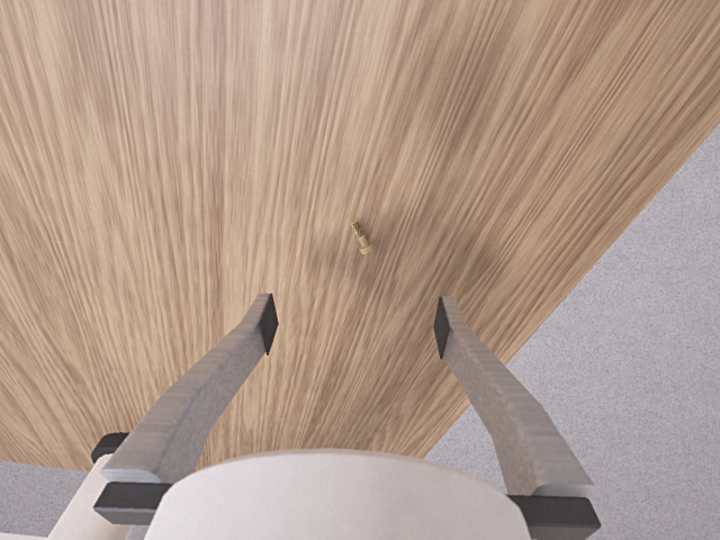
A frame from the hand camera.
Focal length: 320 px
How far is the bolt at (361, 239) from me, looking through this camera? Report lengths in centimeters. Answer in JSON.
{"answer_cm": 20.2}
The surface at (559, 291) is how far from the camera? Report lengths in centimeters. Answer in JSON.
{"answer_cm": 23.2}
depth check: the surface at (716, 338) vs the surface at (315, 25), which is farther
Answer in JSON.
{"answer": "surface at (716, 338)"}
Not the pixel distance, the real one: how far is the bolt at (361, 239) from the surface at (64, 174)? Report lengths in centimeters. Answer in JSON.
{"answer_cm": 18.3}
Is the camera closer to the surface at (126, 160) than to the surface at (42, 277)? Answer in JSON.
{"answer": true}
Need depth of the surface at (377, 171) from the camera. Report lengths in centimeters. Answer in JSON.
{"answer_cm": 18.3}
